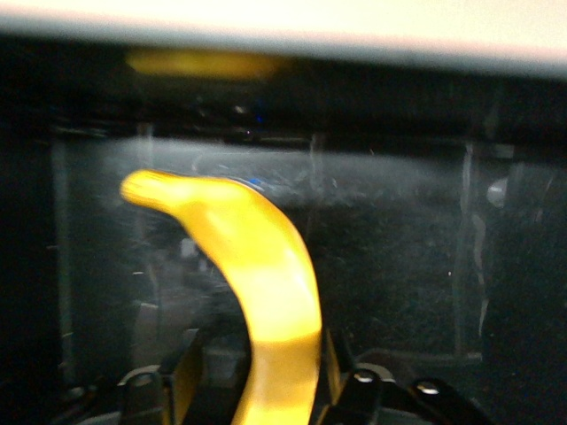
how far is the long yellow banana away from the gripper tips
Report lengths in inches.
2.2 inches
